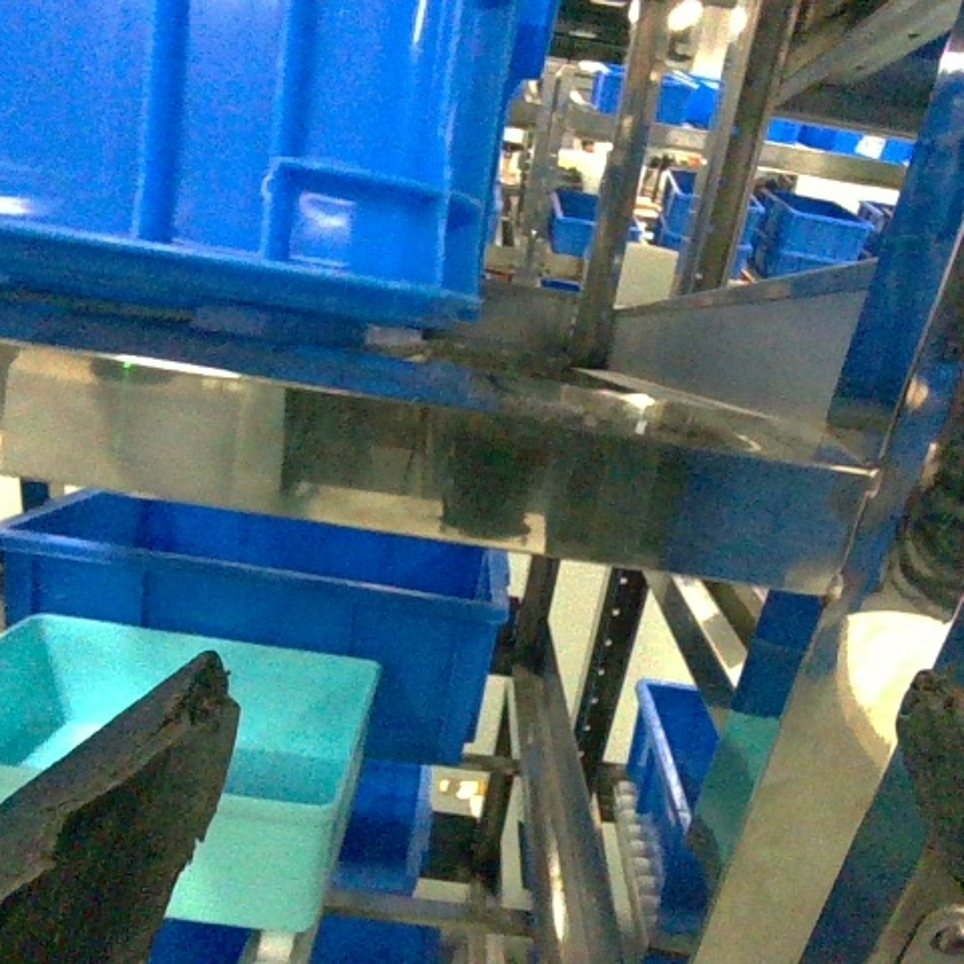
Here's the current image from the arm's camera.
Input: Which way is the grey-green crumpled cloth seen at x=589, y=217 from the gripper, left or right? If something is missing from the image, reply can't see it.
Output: can't see it
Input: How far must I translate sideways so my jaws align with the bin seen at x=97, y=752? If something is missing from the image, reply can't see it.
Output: left by 4.8 cm
